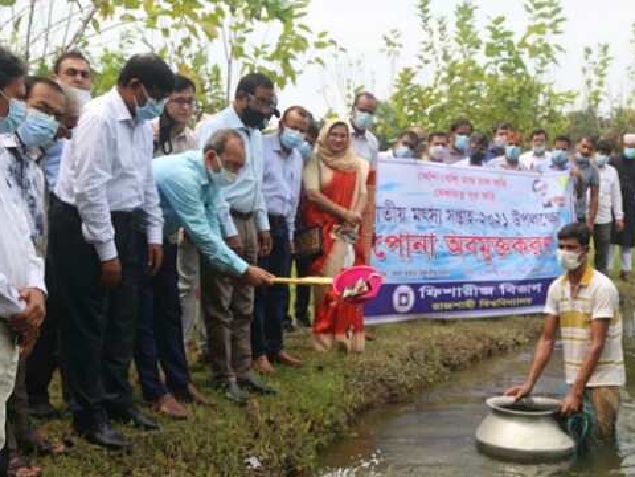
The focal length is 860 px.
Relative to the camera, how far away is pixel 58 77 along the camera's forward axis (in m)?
5.17

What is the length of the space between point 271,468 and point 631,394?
3307 mm

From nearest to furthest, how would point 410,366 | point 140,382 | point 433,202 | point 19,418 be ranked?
point 19,418 → point 140,382 → point 410,366 → point 433,202

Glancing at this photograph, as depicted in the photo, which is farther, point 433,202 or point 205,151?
point 433,202

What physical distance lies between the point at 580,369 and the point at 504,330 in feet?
10.7

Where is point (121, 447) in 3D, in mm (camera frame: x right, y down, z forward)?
(-972, 1032, 4294)

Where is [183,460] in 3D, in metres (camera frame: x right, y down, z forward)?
(-0.68, 1.12, 4.35)

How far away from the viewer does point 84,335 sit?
4.29 meters

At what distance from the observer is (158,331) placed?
5141 millimetres

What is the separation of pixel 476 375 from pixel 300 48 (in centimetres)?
305

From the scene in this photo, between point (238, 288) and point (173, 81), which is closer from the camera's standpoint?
point (173, 81)

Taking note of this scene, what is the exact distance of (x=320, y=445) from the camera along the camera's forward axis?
522 centimetres

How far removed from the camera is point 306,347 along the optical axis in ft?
22.9

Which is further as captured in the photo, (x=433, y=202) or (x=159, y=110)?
(x=433, y=202)

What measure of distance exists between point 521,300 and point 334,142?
356cm

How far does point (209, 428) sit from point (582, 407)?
2.24 metres

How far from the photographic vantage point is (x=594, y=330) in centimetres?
505

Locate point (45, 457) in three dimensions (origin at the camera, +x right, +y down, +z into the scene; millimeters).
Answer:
(-1287, 1037, 4120)

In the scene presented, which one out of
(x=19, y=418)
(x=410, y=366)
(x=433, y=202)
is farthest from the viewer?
(x=433, y=202)

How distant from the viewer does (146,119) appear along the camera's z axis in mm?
4573

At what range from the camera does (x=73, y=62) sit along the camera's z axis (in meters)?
5.21

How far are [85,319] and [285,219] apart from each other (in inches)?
92.0

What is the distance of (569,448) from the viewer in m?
4.93
